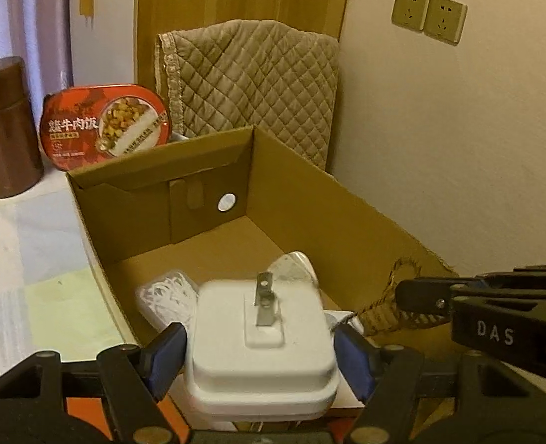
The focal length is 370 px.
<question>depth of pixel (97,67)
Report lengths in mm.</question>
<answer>About 814 millimeters</answer>
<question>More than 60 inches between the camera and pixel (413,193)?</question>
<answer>No</answer>
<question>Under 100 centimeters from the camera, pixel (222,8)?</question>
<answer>Yes</answer>
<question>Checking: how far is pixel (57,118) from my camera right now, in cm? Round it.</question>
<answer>About 47 centimeters</answer>
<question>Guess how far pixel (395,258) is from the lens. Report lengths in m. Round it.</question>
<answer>About 0.30 meters</answer>
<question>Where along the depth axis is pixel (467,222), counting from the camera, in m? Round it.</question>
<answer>About 0.71 meters</answer>
